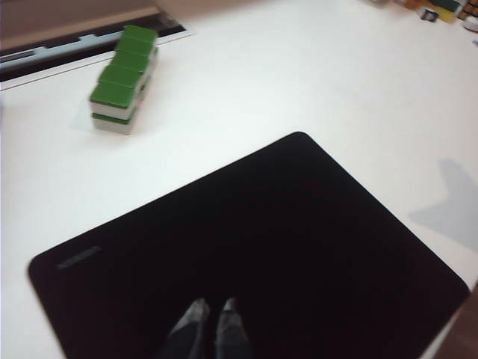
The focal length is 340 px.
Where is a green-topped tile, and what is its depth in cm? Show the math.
Location: (107, 93)
Opposite edges: (93, 91), (132, 99)
Apparent size = √((132 − 93)² + (99 − 91)²) = 40 px
True size ≈ 4.5 cm
Depth = focal length × true size / apparent size = 340 × 4.5 / 40 = 38.2 cm
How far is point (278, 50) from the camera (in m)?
0.613
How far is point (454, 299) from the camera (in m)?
0.370
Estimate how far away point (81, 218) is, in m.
0.343
